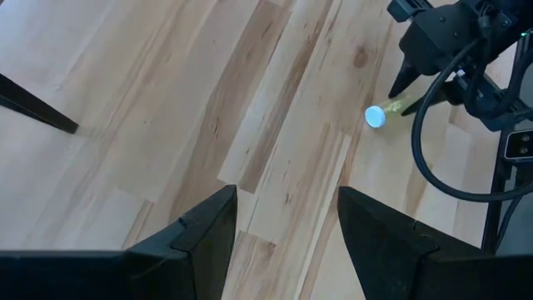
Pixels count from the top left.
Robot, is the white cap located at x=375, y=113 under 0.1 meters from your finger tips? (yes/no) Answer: No.
